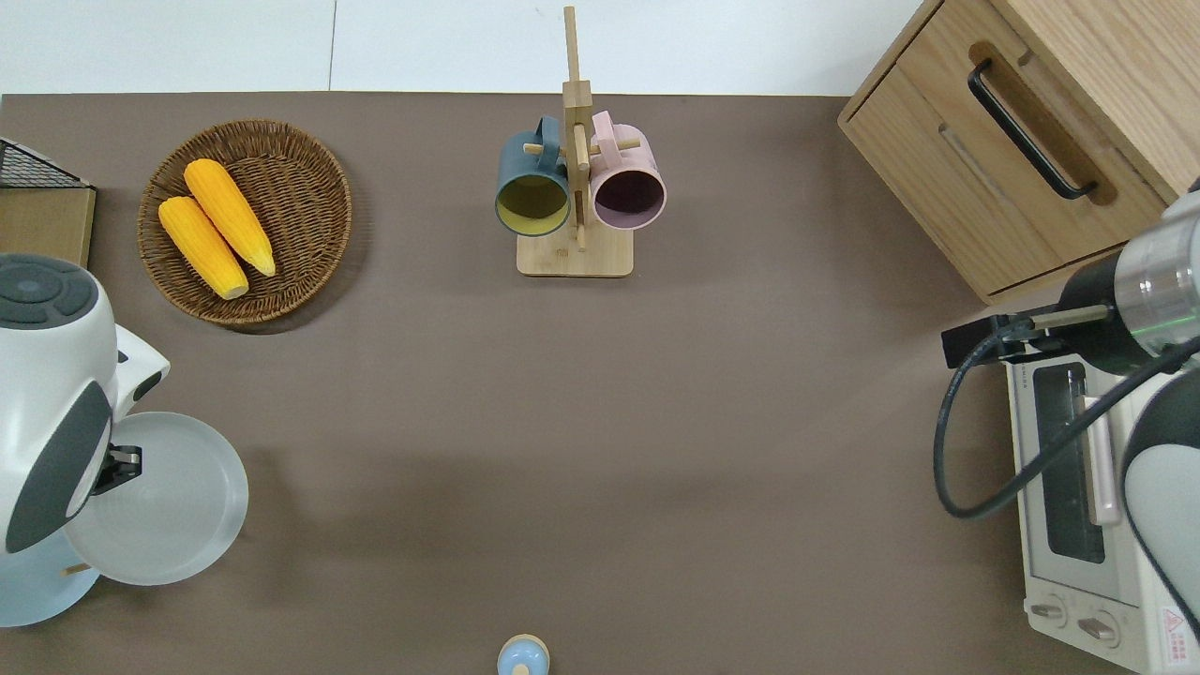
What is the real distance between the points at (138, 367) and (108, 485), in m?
0.152
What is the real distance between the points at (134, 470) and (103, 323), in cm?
25.0
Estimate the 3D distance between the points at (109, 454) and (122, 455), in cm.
1.3
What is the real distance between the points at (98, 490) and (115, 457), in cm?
5.0
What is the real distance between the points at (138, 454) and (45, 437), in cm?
25.8
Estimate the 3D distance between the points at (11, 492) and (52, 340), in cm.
8.8
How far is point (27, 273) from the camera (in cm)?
39.7
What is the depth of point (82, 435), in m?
0.402
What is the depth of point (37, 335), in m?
0.381
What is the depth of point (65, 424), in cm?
39.5
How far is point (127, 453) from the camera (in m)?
0.603
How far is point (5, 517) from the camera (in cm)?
36.5
